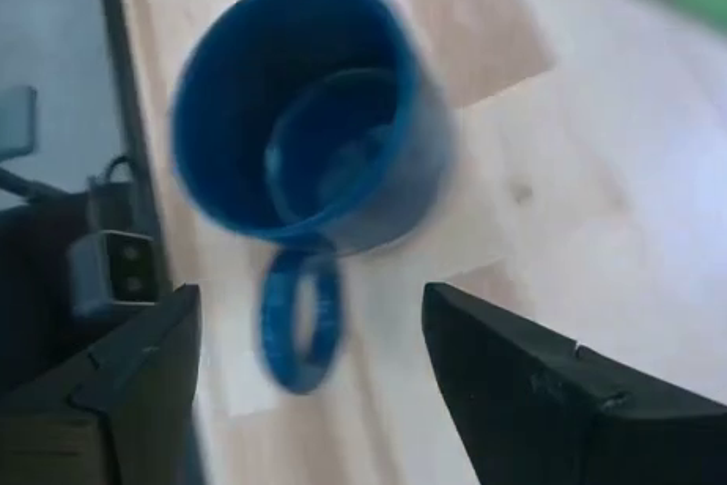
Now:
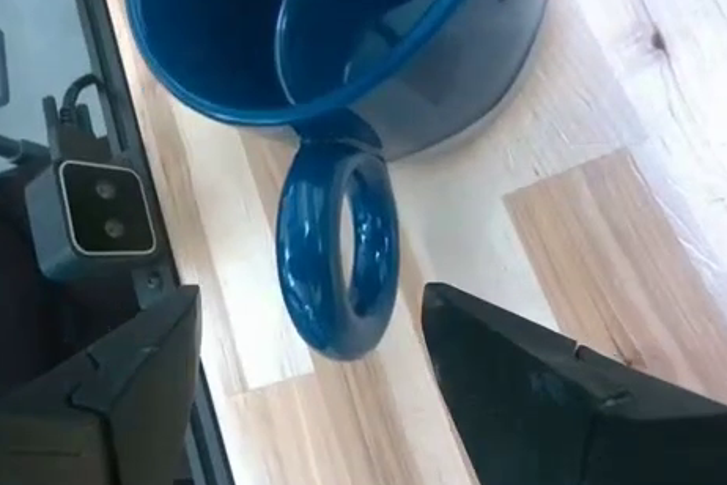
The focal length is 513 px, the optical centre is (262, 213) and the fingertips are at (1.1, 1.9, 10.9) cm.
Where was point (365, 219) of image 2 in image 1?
[322, 297]
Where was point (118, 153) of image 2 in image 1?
[138, 221]
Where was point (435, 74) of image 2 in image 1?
[378, 206]
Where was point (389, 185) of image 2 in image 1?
[341, 275]
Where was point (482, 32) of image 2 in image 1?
[408, 179]
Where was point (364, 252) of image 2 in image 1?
[319, 321]
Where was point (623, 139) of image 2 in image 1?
[500, 253]
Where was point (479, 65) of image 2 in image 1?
[405, 200]
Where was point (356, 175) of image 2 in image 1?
[318, 267]
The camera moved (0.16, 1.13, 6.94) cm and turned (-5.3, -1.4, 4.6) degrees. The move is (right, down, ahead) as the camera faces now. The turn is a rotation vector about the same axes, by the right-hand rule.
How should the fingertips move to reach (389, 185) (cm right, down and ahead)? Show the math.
In image 1: (341, 275)
Lens distortion: small
With the camera's turn undone = (341, 275) rotated by (5.3, 1.4, -4.6) degrees = (356, 220)
Parallax in y = 220 - 185 = 35 px
Pixels from centre = 220 - 213 = 7 px
Depth = (focal length * move down - pixels from centre * move ahead) / parallax = (513 * 1.13 - 7 * 6.94) / 35 = (579.69 - 48.58) / 35 = 531.11 / 35 = 15.2 cm
Right of the camera = (x - centre x) * depth / focal length = (389 - 262) * 15.2 / 513 = 3.8 cm
Down from the camera = (y - centre y) * depth / focal length = (185 - 213) * 15.2 / 513 = -0.8 cm
Offset = (right, down, depth) - fingertips = (3.8, -0.8, 15.2) - (1.1, 1.9, 10.9) = (2.7, -2.7, 4.3) cm
If I closed now, would that point be between the fingertips? no
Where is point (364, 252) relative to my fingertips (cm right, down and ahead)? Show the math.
In image 1: (319, 321)
Lens distortion: small
With the camera's turn undone = (319, 321) rotated by (5.3, 1.4, -4.6) degrees = (337, 267)
Parallax in x = 337 - 364 = -27 px
Pixels from centre = 337 - 262 = 75 px
Depth = (focal length * move right - pixels from centre * move ahead) / parallax = (513 * 0.16 - 75 * 6.94) / (-27) = (82.08 - 520.5) / (-27) = -438.42 / (-27) = 16.2 cm
Right of the camera = (x - centre x) * depth / focal length = (364 - 262) * 16.2 / 513 = 3.2 cm
Down from the camera = (y - centre y) * depth / focal length = (252 - 213) * 16.2 / 513 = 1.2 cm
Offset = (right, down, depth) - fingertips = (3.2, 1.2, 16.2) - (1.1, 1.9, 10.9) = (2.1, -0.7, 5.3) cm
If I closed now, would that point be between the fingertips? no
